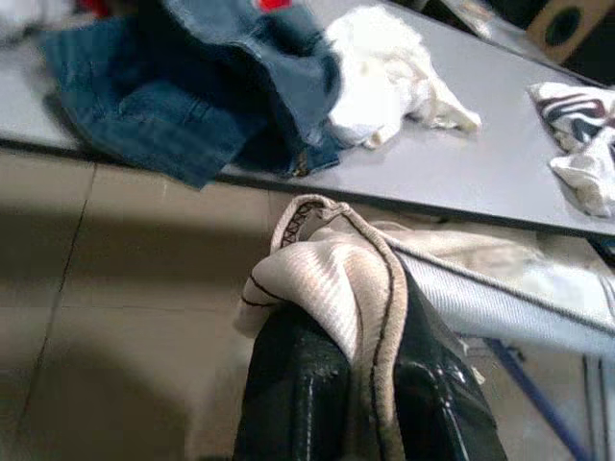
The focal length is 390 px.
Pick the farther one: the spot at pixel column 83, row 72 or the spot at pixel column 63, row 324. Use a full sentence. In this photo, of the spot at pixel column 83, row 72 and the spot at pixel column 63, row 324, the more distant one is the spot at pixel column 63, row 324.
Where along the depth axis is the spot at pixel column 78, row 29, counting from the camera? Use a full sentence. The scene depth at the spot at pixel column 78, row 29 is 29.4 centimeters.
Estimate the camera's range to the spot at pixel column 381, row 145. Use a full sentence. From the viewpoint of this photo, the spot at pixel column 381, row 145 is 43.2 centimeters away.
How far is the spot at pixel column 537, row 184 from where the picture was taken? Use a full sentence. Measured from the camera, the spot at pixel column 537, row 184 is 53.0 centimeters away.
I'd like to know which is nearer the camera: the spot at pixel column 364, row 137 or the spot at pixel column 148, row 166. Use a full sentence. Looking at the spot at pixel column 364, row 137 and the spot at pixel column 148, row 166, what sits nearer the lens is the spot at pixel column 148, row 166.
